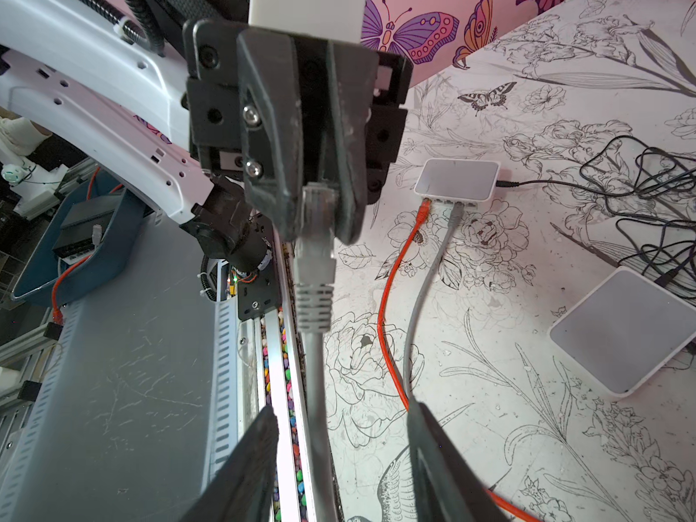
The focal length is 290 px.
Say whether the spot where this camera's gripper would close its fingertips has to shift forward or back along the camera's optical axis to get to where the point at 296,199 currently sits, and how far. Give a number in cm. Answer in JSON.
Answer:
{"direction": "back", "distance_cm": 2.0}

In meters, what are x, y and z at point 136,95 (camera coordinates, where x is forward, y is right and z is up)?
(0.224, -0.166, 0.122)

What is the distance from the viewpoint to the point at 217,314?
1.539 ft

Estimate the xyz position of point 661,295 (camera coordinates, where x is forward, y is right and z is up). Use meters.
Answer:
(0.272, 0.280, -0.029)

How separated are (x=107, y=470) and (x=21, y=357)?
40.6 cm

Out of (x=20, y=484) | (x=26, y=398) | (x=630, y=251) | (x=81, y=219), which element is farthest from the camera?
(x=81, y=219)

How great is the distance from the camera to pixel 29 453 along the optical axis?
0.462 meters

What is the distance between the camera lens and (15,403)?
1.685 feet

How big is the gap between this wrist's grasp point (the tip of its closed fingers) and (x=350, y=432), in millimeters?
259

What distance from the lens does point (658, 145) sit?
35.9 centimetres

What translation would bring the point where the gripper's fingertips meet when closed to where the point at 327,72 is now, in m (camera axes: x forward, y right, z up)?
(0.026, -0.005, 0.122)

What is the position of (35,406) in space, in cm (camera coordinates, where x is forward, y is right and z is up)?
(51.0, -55.2, -24.1)

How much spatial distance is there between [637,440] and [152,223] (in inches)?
33.20

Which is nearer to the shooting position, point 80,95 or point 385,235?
point 80,95

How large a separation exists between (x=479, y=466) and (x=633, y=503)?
0.105 m

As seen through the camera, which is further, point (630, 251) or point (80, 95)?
point (630, 251)

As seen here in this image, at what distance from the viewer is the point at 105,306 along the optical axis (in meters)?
0.581

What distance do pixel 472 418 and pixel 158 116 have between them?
14.83 inches

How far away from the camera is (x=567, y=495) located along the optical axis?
246 mm

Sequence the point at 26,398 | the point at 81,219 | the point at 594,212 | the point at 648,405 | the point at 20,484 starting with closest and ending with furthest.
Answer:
the point at 648,405, the point at 594,212, the point at 20,484, the point at 26,398, the point at 81,219

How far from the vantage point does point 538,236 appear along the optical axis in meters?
0.357

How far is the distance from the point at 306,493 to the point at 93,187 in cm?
88.6

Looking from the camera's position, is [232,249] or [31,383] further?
[31,383]

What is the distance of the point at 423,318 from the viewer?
0.357 m

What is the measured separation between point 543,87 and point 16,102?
0.658 metres

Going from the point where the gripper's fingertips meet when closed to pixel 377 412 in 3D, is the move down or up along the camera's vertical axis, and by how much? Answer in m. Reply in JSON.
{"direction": "down", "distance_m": 0.105}

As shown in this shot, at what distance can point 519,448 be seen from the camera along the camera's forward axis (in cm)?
27.0
